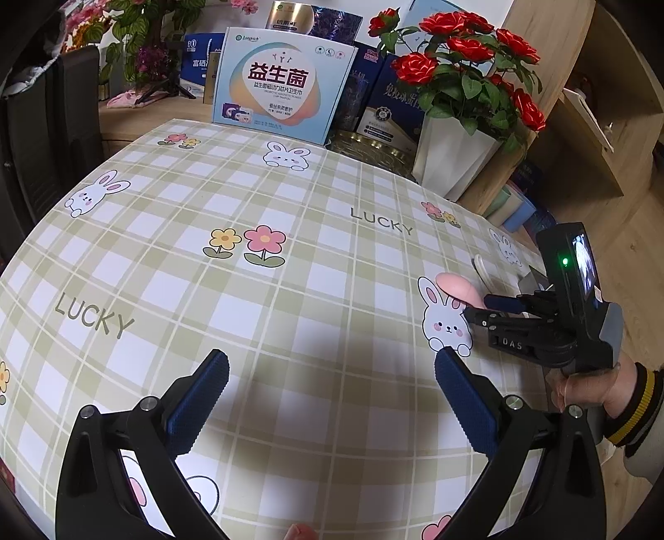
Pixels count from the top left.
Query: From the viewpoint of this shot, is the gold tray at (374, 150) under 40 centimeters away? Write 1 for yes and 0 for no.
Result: 0
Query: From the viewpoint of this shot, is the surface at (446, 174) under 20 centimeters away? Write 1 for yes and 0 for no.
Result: 0
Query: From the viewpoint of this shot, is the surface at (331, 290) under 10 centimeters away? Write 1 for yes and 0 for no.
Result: 0
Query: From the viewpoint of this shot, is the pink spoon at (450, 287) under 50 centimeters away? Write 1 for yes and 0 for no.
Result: 1
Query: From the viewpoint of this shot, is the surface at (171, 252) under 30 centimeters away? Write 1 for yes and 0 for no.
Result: 1
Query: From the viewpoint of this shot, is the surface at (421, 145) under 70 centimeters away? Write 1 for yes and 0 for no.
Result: 1
